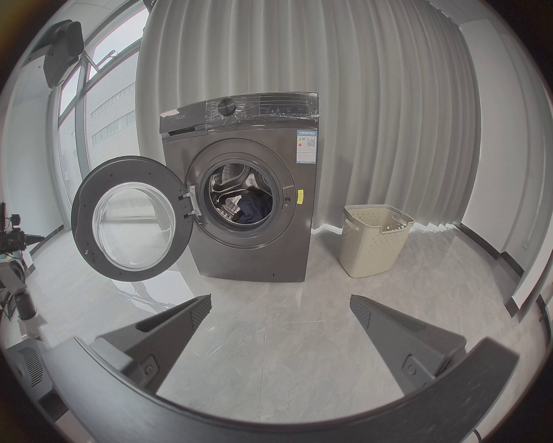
Tell me: the surface at 378,134 or the surface at 206,262, which is nearer the camera?
The surface at 206,262.

The surface at 211,211 from the surface at 414,204, distance?
~1.663 metres.

Estimate the distance that separates the surface at 378,134 and the surface at 248,162.
~1.011 metres.

Camera-to-surface at 211,211 range?
~0.622 metres.

how far apart the surface at 278,324 and the surface at 278,201
~0.522 metres.

Can you tell how far the surface at 414,204 is from the camera?
~1.099 metres.

Give the depth of the surface at 248,162 relative to the camera.
~0.492 metres.

